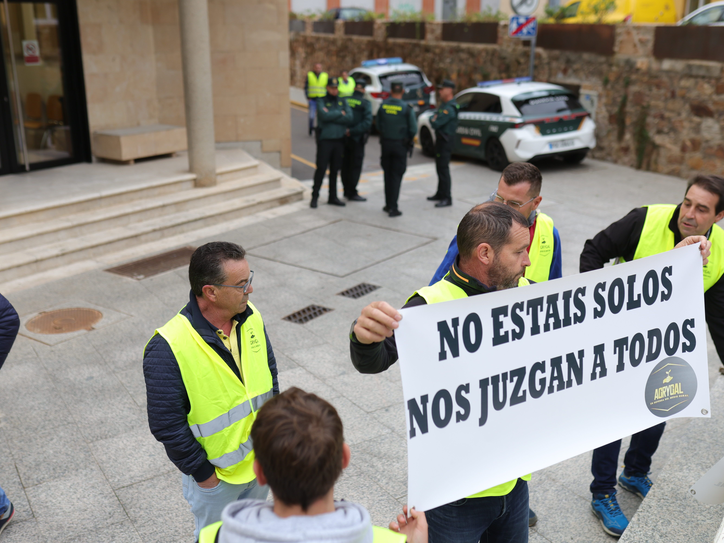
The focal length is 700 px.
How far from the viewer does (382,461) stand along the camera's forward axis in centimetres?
464

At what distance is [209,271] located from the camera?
2929 mm

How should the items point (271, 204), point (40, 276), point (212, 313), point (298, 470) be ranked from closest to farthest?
point (298, 470), point (212, 313), point (40, 276), point (271, 204)

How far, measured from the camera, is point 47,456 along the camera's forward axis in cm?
466

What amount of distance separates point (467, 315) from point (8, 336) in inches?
87.4

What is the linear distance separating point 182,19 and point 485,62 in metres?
10.7

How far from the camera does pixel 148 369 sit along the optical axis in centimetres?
284

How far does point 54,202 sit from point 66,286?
1.77 m

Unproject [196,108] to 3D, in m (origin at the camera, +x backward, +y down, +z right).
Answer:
(-10.41, -2.42, -2.46)

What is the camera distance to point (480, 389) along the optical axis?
265 centimetres

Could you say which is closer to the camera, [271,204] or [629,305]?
[629,305]

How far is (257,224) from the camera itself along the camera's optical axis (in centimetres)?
1039

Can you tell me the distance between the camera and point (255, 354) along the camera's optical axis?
3.05 metres

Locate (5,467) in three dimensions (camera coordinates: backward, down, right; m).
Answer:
(-4.53, 1.27, -2.32)

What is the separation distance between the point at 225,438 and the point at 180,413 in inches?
8.9

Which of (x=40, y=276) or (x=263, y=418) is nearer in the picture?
(x=263, y=418)

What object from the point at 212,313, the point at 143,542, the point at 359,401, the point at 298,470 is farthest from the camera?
the point at 359,401

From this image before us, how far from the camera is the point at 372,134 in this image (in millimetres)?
19768

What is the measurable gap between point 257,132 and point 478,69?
8286 mm

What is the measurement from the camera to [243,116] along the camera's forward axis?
13.2m

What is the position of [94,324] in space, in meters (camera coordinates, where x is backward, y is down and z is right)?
(-6.79, 0.52, -2.60)

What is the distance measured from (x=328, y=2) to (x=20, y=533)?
39238mm

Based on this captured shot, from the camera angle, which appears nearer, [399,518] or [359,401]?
[399,518]
